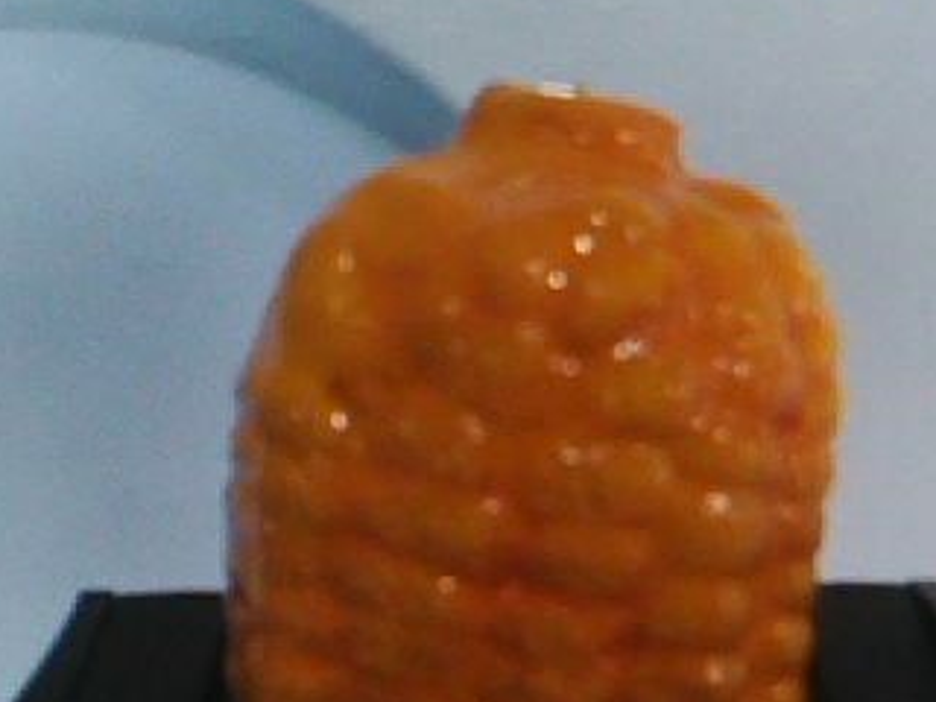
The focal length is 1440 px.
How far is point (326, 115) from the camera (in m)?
0.219
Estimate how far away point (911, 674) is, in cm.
10.0
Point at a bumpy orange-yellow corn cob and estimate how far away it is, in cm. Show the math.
Location: (539, 416)
Endpoints: (232, 564), (811, 564)
Span in pixels = 811 - 232 = 579 px
True span ~ 4.0 cm
Distance from the camera = focal length * true span / span in pixels = 1440 * 4.0 / 579 = 9.9 cm
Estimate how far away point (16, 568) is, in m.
0.214
